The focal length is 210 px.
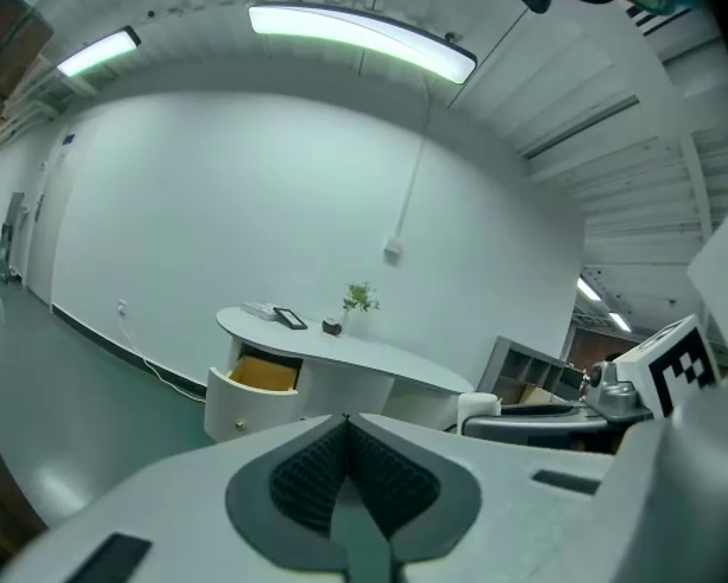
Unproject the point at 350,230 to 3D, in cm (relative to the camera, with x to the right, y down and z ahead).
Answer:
(-7.9, -36.8, 124.3)

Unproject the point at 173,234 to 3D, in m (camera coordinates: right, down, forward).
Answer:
(-1.210, -0.405, 1.034)

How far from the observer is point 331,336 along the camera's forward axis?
3.312 ft

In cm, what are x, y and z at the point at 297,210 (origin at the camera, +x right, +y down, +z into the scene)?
(-38.7, -48.7, 118.2)

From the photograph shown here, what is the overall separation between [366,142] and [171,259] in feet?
4.820

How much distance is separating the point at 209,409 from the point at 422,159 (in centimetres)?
172.4

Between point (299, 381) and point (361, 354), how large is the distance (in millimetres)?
281

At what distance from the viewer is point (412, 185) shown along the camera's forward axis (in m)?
1.310

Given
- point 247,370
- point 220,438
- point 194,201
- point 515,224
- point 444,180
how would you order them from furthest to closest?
point 515,224
point 444,180
point 194,201
point 247,370
point 220,438

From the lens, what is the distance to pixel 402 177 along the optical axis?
129.7 centimetres

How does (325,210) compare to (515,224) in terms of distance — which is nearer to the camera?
(325,210)

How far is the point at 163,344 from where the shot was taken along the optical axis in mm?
1037

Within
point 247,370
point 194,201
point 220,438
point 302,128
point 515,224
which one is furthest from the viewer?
point 515,224

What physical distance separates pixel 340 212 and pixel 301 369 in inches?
36.28

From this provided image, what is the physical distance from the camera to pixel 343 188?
122.8cm

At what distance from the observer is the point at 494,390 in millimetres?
1379

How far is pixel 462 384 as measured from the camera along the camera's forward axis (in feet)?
2.898

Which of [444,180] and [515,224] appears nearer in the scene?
[444,180]

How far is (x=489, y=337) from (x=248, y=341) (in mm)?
1584

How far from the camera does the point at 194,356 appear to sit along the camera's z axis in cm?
108.4

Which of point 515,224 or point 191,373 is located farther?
point 515,224

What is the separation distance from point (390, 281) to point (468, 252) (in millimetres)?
606

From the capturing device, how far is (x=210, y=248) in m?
1.089
